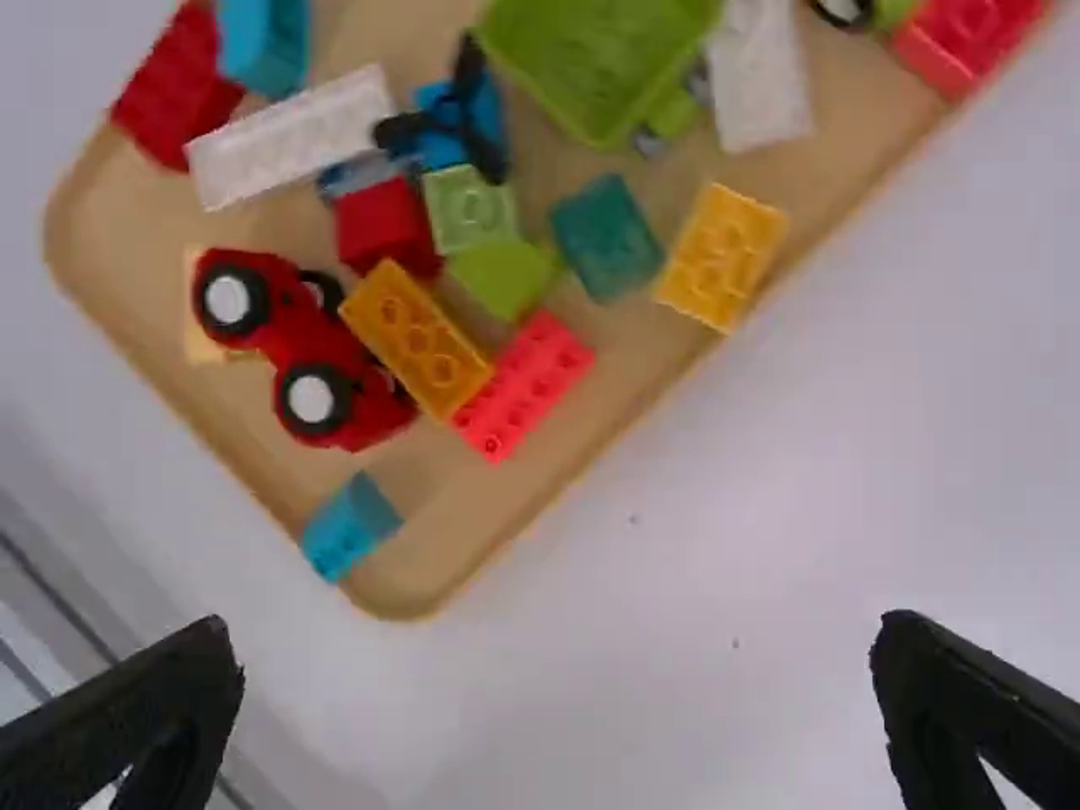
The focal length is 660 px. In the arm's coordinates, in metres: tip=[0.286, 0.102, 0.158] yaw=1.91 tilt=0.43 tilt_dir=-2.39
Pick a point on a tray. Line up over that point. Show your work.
Tray: at (253, 414)
Where the gripper would land: (638, 463)
Gap right in the picture ≈ -0.181 m
Gap up in the picture ≈ 0.021 m
Picture right, in the arm's axes = (cos(yaw), sin(yaw)) = (cos(1.91), sin(1.91)) = (-0.333, 0.943)
Picture up, in the arm's axes = (-sin(yaw), cos(yaw)) = (-0.943, -0.333)
Move = gap right × picture right + gap up × picture up = -0.181 × (-0.333, 0.943) + 0.021 × (-0.943, -0.333) = (0.040, -0.178) m
Goal = tip + move = (0.286, 0.102) + (0.040, -0.178) = (0.326, -0.076) m
Length of the move = √(0.040² + (-0.178)²) = 0.182 m
Lined up already (within 0.02 m)? 0.182 ≥ 0.02, so no
